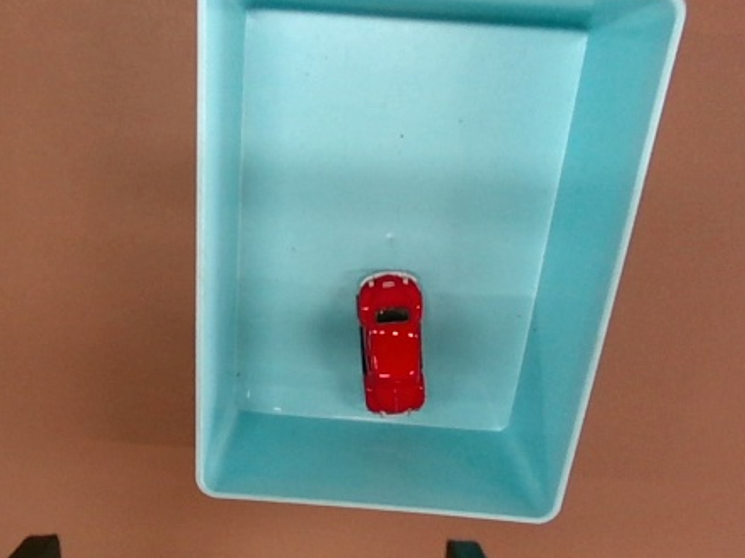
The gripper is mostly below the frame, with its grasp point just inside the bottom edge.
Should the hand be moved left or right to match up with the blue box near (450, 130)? My answer: right.
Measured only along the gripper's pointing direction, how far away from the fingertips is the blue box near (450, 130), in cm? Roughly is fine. 29 centimeters.
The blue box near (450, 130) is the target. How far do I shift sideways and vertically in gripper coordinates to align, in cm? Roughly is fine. Move 11 centimeters right and 15 centimeters up.
